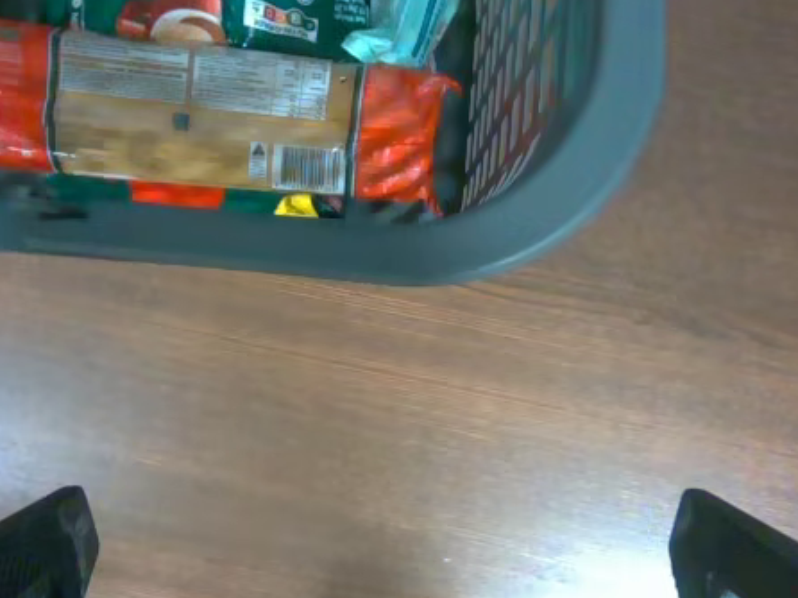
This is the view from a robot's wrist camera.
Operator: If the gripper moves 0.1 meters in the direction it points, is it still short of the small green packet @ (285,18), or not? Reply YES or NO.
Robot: YES
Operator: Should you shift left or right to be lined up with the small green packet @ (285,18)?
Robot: Looks like left.
